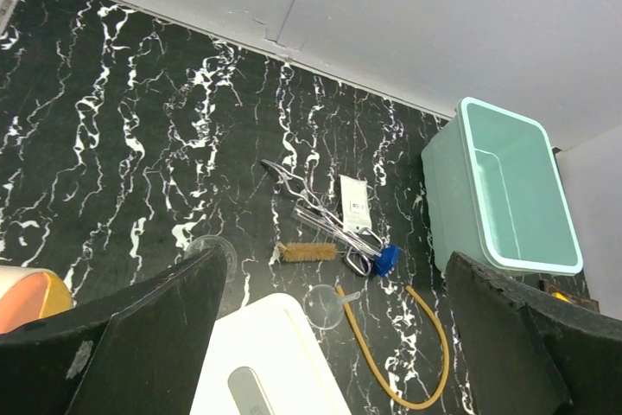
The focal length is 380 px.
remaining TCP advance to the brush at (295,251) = 0.21 m
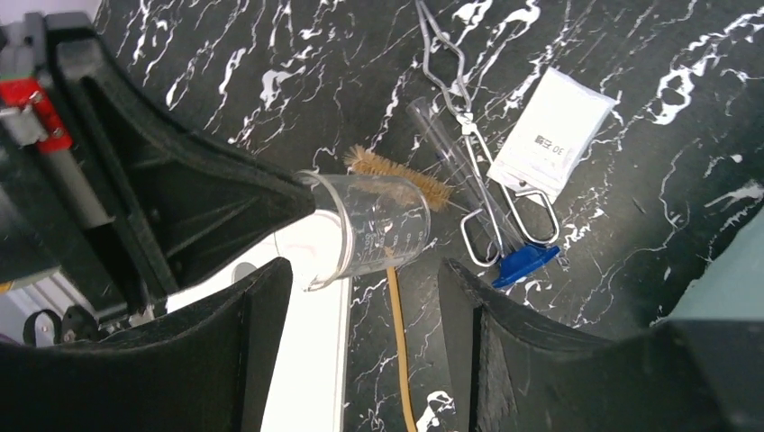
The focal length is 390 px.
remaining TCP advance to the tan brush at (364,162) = 0.17 m
